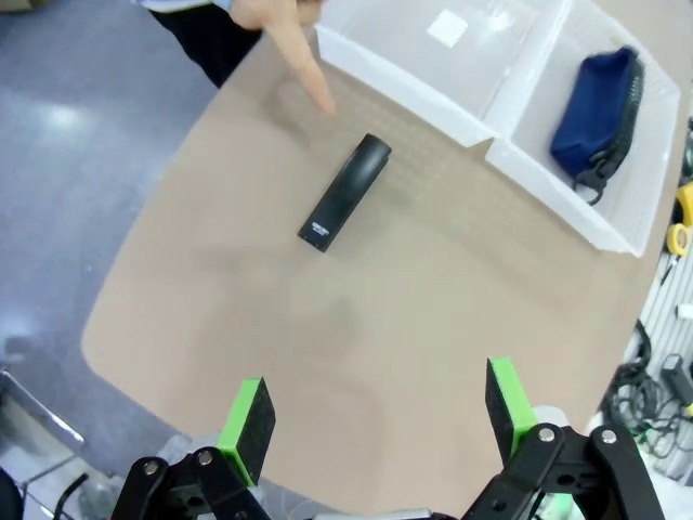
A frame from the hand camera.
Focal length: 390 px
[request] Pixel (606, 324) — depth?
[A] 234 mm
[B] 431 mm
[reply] B
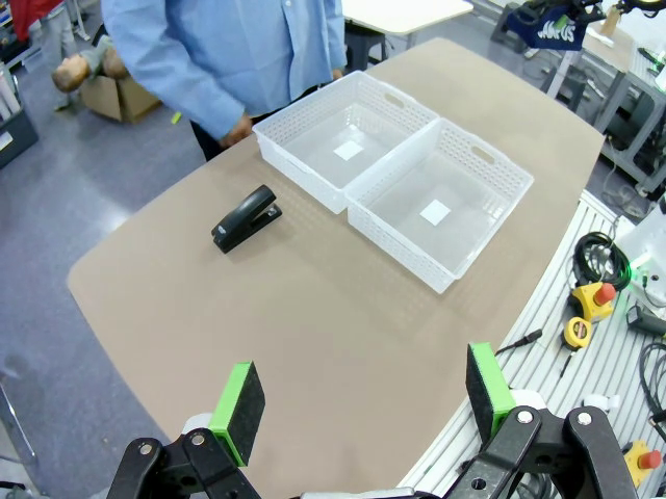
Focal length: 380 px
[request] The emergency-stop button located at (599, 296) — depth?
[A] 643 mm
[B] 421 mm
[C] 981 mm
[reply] A
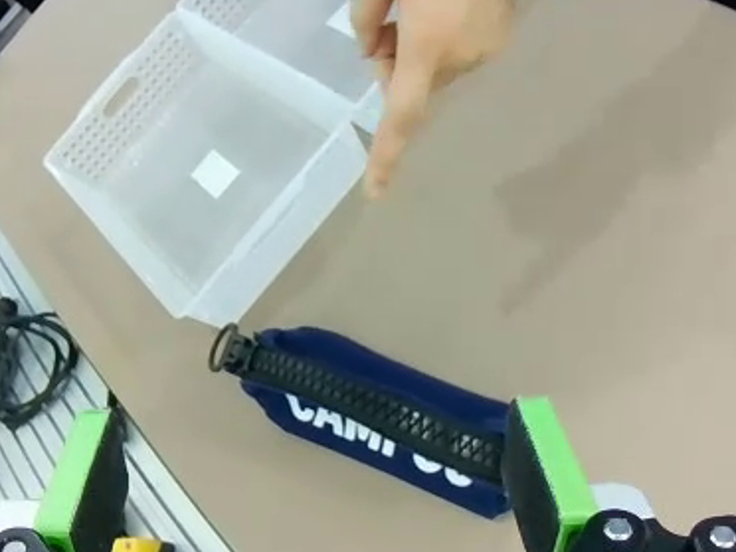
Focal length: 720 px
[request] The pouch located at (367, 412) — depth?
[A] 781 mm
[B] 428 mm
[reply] B
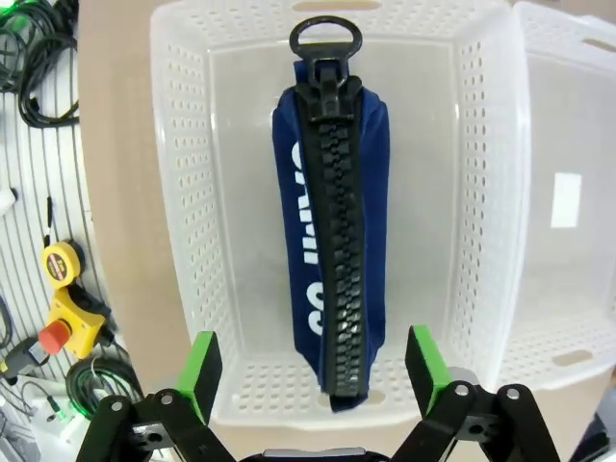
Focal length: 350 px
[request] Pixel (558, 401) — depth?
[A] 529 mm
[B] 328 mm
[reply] B
